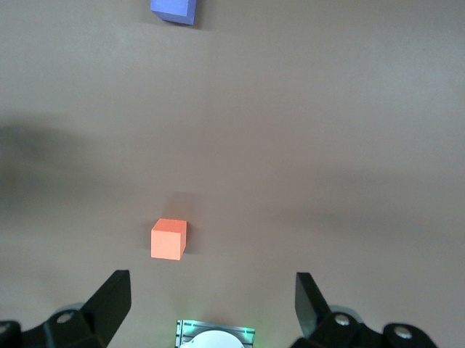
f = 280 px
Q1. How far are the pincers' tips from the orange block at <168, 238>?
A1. 16.8 inches.

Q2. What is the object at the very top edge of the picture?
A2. It is a blue block, partly cut off by the edge of the picture.

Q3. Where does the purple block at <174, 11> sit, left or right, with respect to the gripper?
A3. Left.

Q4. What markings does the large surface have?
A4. It is mostly plain grey, with soft, blurry dark shadows on it.

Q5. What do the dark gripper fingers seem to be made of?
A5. Black plastic or metal

